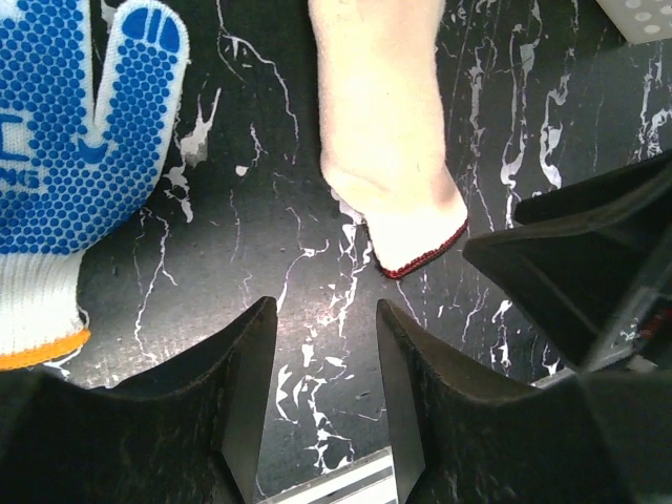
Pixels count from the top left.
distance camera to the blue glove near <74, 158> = 16.8 cm
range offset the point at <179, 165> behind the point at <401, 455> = 9.7 cm
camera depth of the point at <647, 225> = 12.7 cm
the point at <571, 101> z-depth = 30.1 cm
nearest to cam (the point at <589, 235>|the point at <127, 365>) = the point at <589, 235>
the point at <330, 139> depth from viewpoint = 21.2 cm
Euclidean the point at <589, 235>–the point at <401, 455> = 10.9 cm
